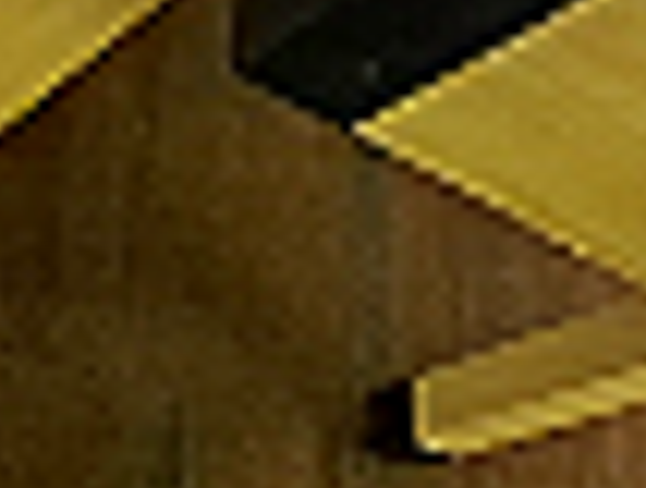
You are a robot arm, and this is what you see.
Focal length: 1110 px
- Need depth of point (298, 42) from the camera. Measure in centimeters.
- about 33.9 cm
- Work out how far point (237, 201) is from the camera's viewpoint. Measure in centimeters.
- about 126.9 cm
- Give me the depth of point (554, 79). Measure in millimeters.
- about 354 mm
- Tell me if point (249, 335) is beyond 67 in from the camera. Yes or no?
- no
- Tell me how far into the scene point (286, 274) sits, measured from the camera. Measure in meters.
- about 1.280 m
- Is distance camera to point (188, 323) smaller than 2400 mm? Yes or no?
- yes
